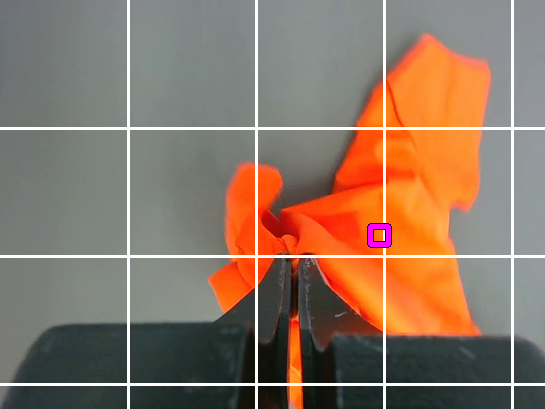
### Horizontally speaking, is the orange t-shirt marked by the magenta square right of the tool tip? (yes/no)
Yes

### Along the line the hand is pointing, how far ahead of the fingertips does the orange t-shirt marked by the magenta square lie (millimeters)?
Approx. 114 mm

